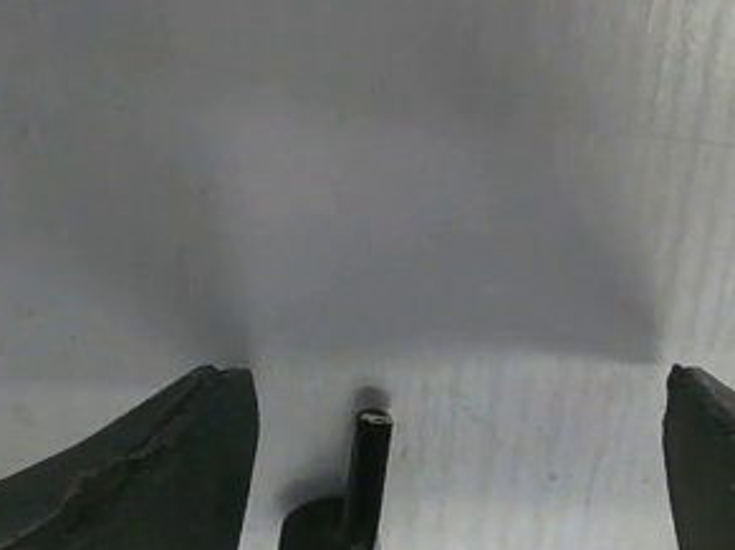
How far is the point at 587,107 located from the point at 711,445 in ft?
0.161

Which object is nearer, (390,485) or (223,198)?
(223,198)

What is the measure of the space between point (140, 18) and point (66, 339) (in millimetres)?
50

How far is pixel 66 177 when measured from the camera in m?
0.141

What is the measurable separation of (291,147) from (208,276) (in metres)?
0.024

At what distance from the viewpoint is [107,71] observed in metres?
0.134

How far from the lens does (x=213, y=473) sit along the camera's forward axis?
0.424 ft

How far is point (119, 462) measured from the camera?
10.4 cm

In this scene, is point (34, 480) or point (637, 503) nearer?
point (34, 480)

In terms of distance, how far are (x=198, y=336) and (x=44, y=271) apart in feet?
0.078

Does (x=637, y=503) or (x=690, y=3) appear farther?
(x=637, y=503)

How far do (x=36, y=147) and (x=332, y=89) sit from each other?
41 mm

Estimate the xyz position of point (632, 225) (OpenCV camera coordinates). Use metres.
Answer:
(0.039, -0.007, 0.143)

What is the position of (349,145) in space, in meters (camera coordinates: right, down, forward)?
(-0.002, -0.018, 0.138)

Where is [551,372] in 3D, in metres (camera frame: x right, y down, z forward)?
(0.029, 0.015, 0.154)

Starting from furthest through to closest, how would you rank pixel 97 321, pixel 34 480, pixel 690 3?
pixel 97 321, pixel 690 3, pixel 34 480

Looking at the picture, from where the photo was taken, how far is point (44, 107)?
13.6 centimetres

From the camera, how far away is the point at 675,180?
0.139 meters

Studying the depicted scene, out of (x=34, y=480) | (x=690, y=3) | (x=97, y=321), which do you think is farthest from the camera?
(x=97, y=321)

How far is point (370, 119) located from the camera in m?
0.136

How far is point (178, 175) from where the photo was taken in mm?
140

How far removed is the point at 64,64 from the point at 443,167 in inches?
2.05

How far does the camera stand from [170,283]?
0.148 meters
